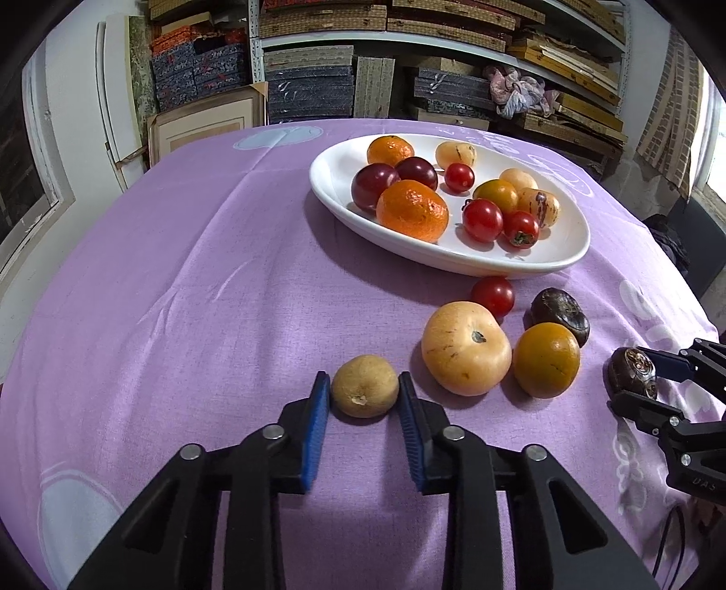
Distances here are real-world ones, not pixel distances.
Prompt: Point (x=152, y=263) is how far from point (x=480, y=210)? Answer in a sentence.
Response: I get 26.9 centimeters.

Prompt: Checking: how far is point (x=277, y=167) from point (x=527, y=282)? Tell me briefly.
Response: About 30.3 centimeters.

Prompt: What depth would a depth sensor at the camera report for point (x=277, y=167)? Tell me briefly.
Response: 30.6 centimeters from the camera.

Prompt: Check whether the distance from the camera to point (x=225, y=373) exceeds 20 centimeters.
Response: no

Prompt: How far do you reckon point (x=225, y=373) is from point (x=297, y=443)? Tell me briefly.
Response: Around 7.7 centimeters.

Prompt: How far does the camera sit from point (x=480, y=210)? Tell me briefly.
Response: 17.8 centimeters.

